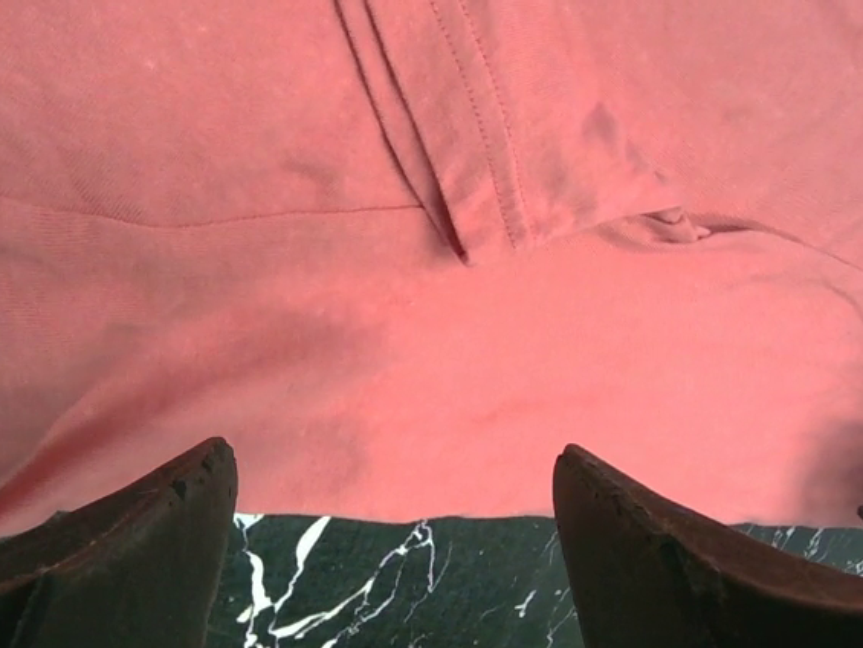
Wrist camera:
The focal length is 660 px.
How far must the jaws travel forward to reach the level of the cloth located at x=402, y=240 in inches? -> 2.7 in.
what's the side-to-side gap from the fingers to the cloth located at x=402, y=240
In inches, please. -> Right 0.1 in.
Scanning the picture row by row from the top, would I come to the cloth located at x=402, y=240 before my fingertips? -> Yes.
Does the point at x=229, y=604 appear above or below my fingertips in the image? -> Below.
